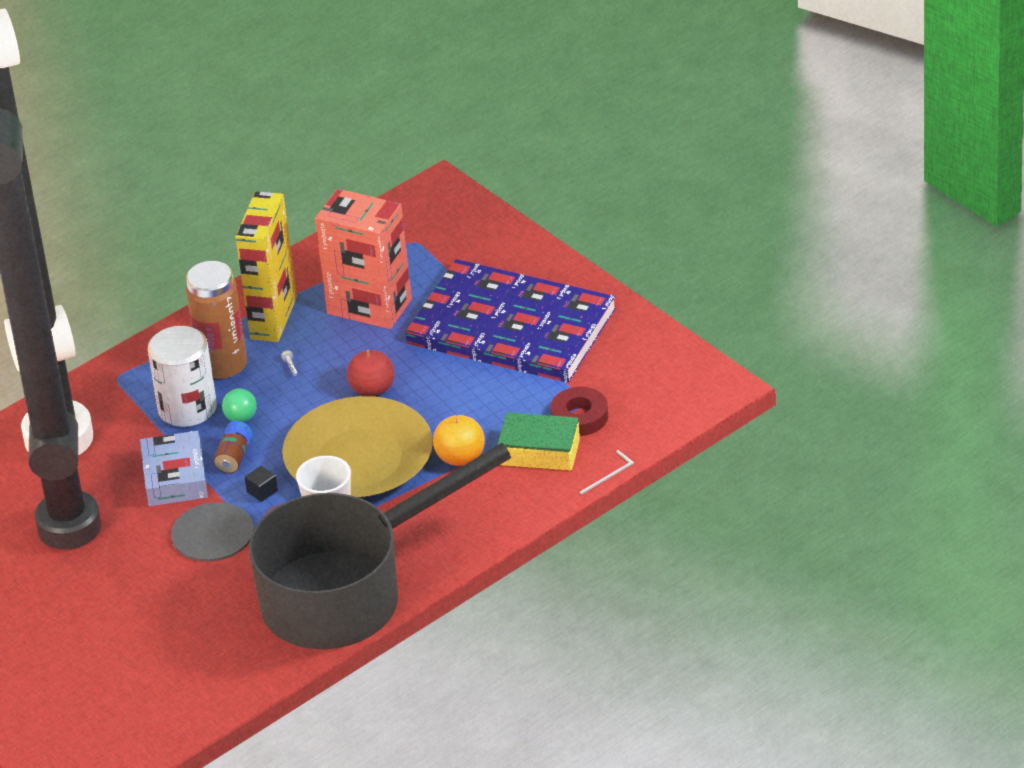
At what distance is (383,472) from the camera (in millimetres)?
4986

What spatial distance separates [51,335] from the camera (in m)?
4.746

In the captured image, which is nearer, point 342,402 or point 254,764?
point 342,402

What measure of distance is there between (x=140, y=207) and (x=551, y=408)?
1.628 m

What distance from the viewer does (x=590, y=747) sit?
5537 millimetres

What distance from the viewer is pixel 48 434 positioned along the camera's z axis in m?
4.820

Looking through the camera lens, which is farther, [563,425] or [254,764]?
[254,764]

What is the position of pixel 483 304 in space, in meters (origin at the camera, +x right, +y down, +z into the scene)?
(-0.036, -0.101, 5.188)

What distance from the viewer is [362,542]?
4.863m

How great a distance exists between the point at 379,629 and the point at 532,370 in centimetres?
47.9

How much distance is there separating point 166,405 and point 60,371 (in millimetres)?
151

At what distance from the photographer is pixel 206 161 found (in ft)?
21.565

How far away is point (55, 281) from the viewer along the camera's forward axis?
636.9cm

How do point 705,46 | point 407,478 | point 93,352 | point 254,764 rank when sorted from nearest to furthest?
point 407,478 → point 254,764 → point 93,352 → point 705,46

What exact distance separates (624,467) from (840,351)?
121.6 centimetres

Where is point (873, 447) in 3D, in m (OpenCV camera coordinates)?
(0.529, 0.093, 5.952)

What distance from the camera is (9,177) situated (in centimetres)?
455.4
